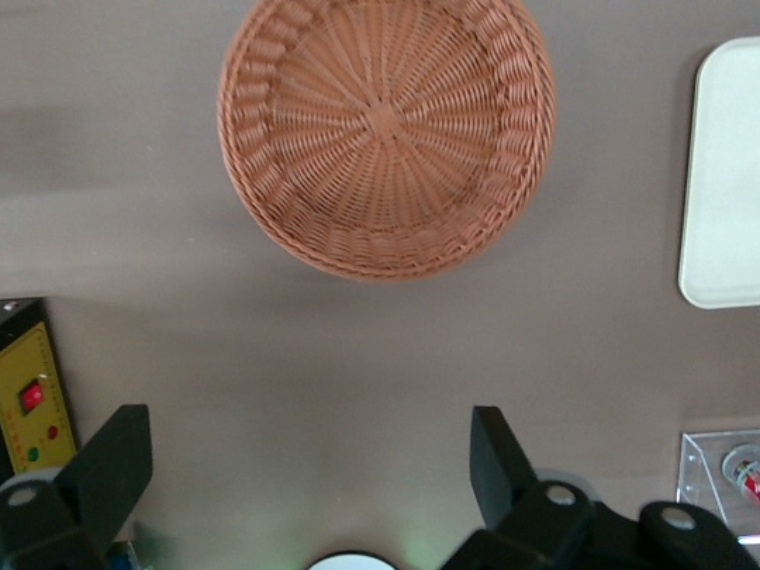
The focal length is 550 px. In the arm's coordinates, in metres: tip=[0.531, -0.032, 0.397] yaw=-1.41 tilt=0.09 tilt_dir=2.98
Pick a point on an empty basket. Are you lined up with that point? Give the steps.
Empty basket: at (387, 106)
Going straight down, the gripper lands at: (351, 195)
Error right in the image ≈ 0.035 m
Error up in the image ≈ 0.084 m
Image right, in the arm's axes = (cos(yaw), sin(yaw)) = (cos(-1.41), sin(-1.41)) = (0.160, -0.987)
Image up, in the arm's axes = (-sin(yaw), cos(yaw)) = (0.987, 0.160)
Move = error right × image right + error up × image up = 0.035 × (0.160, -0.987) + 0.084 × (0.987, 0.160) = (0.089, -0.021) m
Goal = tip + move = (0.531, -0.032) + (0.089, -0.021) = (0.620, -0.053) m
Distance to move = √(0.089² + (-0.021)²) = 0.091 m
Lined up (within 0.02 m)? 0.091 ≥ 0.02, so no
